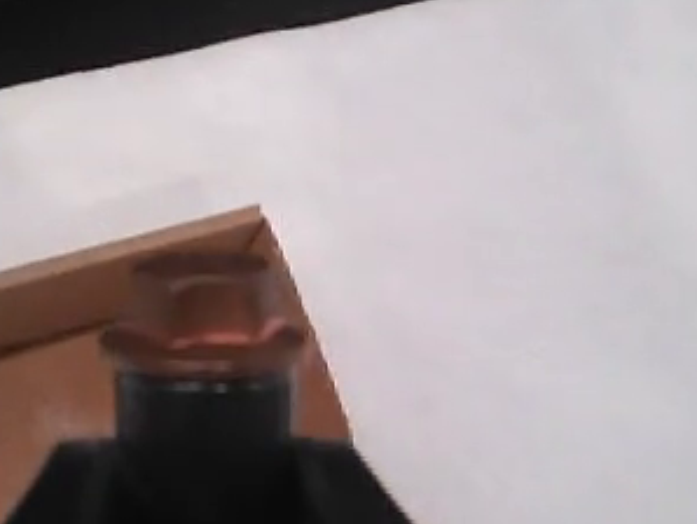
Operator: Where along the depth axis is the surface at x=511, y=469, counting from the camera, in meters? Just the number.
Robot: 0.344
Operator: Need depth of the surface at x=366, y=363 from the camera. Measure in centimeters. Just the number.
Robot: 33.7
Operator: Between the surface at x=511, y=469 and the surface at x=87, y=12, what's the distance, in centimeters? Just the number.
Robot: 18.5
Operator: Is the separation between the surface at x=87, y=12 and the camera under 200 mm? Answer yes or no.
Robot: No.
